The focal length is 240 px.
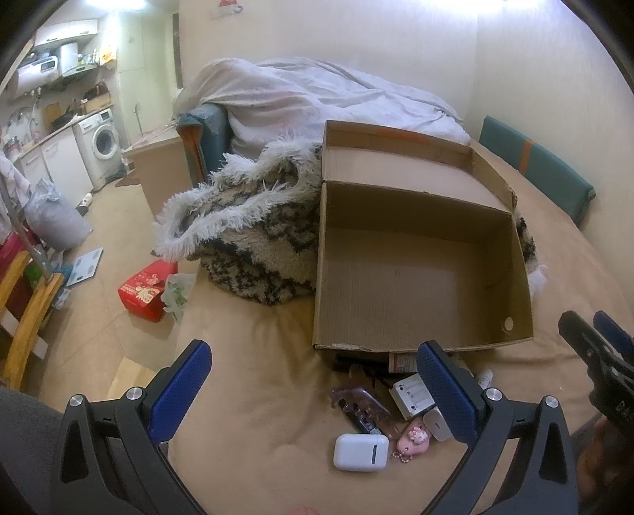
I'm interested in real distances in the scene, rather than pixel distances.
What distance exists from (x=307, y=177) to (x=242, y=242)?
12.4 cm

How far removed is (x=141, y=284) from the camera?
2.605ft

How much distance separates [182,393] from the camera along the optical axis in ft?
0.25

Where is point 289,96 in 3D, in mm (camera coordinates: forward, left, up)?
(470, 60, 411)

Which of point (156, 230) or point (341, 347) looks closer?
point (341, 347)

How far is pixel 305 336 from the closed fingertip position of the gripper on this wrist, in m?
0.18

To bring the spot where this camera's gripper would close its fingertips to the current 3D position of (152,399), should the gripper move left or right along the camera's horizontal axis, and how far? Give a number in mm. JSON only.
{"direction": "left", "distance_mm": 54}

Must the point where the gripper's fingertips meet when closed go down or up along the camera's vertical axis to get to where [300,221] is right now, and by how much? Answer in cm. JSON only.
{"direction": "up", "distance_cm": 10.1}

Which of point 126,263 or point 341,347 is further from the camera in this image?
point 126,263

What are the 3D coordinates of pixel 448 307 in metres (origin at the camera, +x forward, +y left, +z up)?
(0.320, -0.197, -0.056)

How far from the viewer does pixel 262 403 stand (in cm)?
23.9

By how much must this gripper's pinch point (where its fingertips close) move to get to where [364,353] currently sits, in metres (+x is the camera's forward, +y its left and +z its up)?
(0.095, -0.049, -0.047)

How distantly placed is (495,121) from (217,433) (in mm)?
1835

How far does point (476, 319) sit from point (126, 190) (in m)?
2.44

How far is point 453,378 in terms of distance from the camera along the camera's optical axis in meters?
0.07

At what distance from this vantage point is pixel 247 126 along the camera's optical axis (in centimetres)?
49.9

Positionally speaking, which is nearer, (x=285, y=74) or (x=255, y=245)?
(x=255, y=245)

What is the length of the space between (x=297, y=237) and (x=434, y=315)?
0.22 meters

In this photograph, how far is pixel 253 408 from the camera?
0.767 ft

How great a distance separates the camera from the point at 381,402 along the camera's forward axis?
238 millimetres

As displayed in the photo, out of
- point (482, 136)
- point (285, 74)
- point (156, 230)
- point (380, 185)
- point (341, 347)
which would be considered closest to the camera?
point (341, 347)

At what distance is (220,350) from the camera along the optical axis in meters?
0.28

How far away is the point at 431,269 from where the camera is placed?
341 millimetres

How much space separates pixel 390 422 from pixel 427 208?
26.6cm

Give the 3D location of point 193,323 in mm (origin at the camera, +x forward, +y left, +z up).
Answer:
(309, 172, -75)

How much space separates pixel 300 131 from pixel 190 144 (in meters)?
0.24

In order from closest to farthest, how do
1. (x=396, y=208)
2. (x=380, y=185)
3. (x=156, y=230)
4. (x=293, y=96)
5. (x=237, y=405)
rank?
(x=237, y=405), (x=380, y=185), (x=396, y=208), (x=156, y=230), (x=293, y=96)
